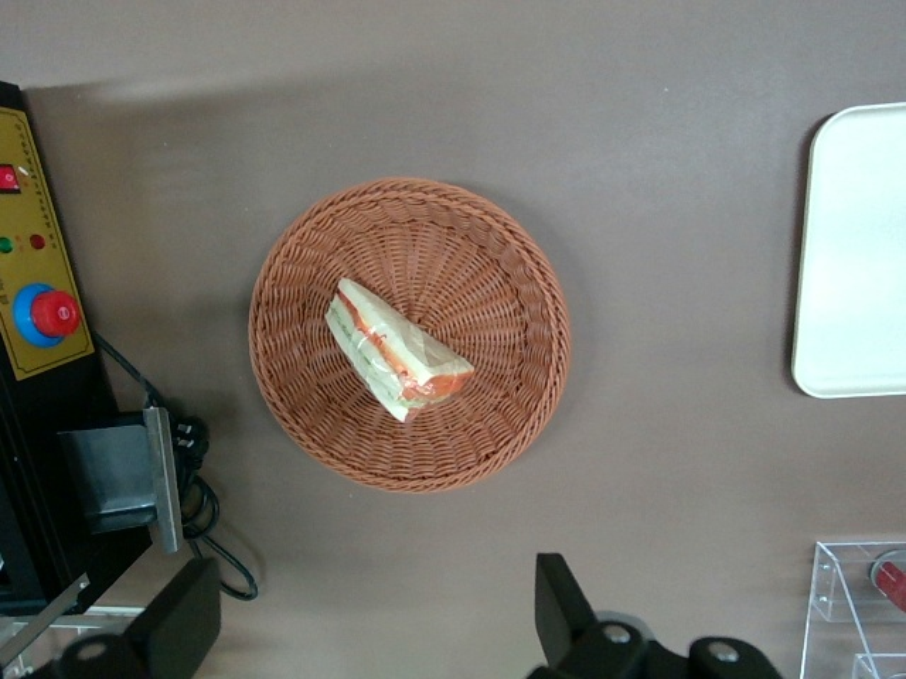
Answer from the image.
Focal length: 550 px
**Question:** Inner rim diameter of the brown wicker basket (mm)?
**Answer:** 274

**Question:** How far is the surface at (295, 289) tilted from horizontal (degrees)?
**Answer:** 60

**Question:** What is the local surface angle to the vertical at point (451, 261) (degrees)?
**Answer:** 83

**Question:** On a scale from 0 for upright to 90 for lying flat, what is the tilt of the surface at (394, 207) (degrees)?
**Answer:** 29

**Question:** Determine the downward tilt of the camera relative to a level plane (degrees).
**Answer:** 75

